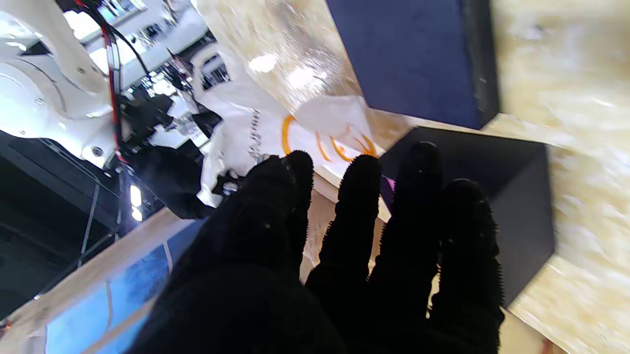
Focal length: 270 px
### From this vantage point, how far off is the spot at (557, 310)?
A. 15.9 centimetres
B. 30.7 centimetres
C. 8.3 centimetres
B.

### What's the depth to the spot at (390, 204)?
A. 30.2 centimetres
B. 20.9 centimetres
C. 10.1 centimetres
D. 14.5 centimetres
A.

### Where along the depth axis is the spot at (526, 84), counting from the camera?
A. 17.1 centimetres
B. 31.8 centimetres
A.

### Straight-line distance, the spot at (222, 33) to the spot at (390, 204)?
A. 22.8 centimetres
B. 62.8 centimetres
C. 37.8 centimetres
B.

